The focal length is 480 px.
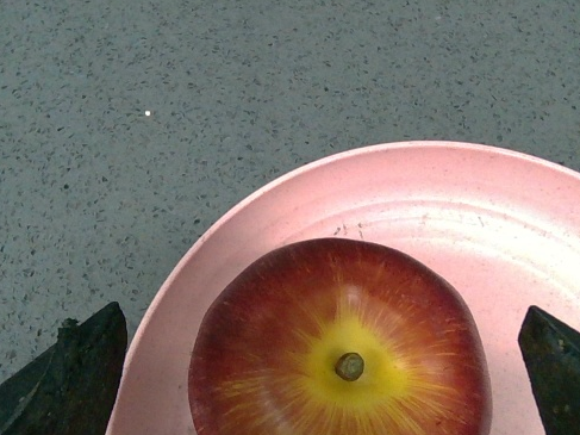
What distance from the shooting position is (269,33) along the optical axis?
262 mm

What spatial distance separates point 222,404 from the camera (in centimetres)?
10.2

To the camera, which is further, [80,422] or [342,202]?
[342,202]

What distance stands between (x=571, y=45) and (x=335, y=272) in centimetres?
22.9

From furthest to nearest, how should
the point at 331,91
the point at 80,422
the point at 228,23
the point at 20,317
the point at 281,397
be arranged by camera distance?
the point at 228,23 → the point at 331,91 → the point at 20,317 → the point at 281,397 → the point at 80,422

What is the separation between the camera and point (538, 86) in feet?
0.807

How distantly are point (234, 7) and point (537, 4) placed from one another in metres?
0.172

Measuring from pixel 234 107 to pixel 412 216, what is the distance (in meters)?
0.103

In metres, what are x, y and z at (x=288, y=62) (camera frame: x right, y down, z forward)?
(-0.001, -0.081, 0.252)

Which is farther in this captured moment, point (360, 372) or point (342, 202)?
point (342, 202)

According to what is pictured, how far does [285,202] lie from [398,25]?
14.5 centimetres

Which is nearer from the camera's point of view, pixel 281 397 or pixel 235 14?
pixel 281 397

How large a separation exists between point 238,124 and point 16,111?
4.46 inches

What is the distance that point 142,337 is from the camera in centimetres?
15.3

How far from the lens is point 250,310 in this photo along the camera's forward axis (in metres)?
0.108

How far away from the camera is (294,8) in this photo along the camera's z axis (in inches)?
10.71

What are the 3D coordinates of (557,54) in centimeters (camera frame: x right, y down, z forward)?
(14.1, -8.6, 25.8)

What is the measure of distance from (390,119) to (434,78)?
0.037 meters

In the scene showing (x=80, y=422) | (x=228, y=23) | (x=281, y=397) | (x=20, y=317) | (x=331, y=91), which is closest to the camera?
(x=80, y=422)

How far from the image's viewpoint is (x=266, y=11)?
271mm

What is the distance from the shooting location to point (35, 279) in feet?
0.629

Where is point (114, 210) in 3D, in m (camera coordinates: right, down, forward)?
(-0.077, -0.003, 0.207)

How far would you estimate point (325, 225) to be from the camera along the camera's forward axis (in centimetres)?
18.8
